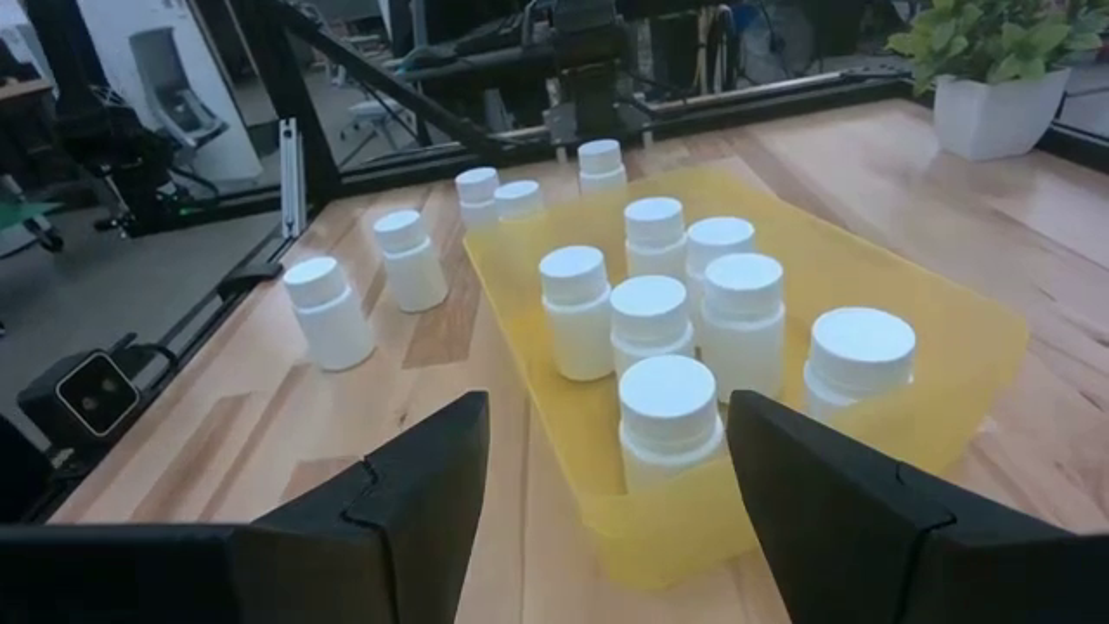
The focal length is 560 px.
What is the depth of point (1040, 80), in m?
0.434
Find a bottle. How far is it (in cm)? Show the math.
Pixel: (740, 340)
Edges: (702, 327), (784, 327)
Span in pixels = 784 - 702 = 82 px
True span ≈ 3.8 cm
Depth = focal length * true span / span in pixels = 560 * 3.8 / 82 = 26.0 cm
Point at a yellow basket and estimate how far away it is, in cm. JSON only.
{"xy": [667, 529], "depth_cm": 19.6}
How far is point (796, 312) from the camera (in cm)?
34.5
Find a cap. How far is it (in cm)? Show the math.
Pixel: (572, 267)
Edges: (541, 280), (606, 269)
Span in pixels = sqrt((606 - 541)^2 + (280 - 269)^2) = 66 px
True span ≈ 3.5 cm
Depth = focal length * true span / span in pixels = 560 * 3.5 / 66 = 29.7 cm
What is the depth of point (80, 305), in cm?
61.1
